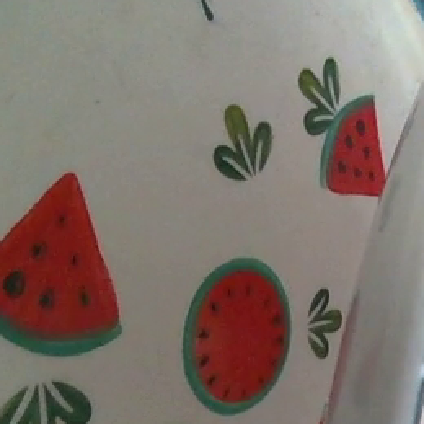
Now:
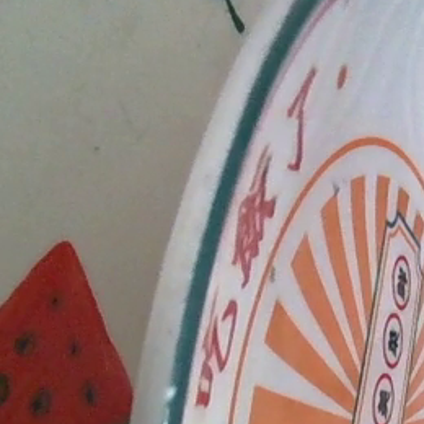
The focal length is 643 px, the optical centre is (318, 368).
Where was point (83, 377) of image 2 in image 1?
[80, 283]
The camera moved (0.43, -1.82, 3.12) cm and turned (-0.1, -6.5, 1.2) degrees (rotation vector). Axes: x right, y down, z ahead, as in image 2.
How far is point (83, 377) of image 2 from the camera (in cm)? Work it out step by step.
Match in image 1: (80, 283)
Lens distortion: small
Without the rotation = (80, 283) rotated by (0.1, 6.5, -1.2) degrees = (158, 289)
Disparity in y = 289 − 377 = -88 px
Pixels from centre = 289 − 368 = -79 px
Depth = (focal length × move down − pixels from centre × move ahead) / disparity = (643 × (-1.82) − (-79) × 3.12) / (-88) = (-1170.26 − (-246.48)) / (-88) = -923.78 / (-88) = 10.5 cm
